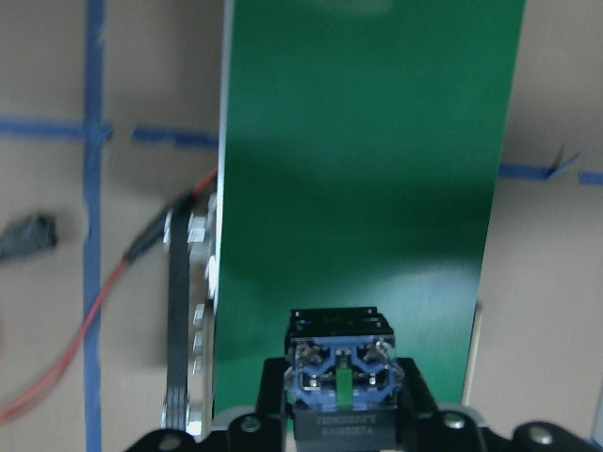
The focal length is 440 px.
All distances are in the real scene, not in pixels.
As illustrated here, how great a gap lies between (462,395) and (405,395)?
15.9cm

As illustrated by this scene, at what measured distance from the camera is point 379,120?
0.716 feet

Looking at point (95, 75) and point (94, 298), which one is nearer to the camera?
point (95, 75)

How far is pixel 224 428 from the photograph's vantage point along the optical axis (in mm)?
123

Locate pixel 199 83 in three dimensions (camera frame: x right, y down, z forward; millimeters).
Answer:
(-63, -87, 264)

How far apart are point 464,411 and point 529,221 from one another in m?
0.259

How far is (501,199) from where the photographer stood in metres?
0.328

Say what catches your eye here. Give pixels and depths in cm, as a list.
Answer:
- button (342, 377): 13.5 cm

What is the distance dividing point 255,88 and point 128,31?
104 mm

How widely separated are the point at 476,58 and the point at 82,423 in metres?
0.330

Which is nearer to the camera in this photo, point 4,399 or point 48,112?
point 48,112

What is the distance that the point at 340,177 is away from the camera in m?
0.220

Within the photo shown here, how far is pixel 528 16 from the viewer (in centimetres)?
30.2

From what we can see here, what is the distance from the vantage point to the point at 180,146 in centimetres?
27.0

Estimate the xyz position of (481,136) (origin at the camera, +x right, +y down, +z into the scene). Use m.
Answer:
(0.094, -0.049, 0.232)

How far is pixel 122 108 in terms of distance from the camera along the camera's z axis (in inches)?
10.15

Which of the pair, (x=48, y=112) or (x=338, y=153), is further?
(x=48, y=112)

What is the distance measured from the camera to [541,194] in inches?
13.21
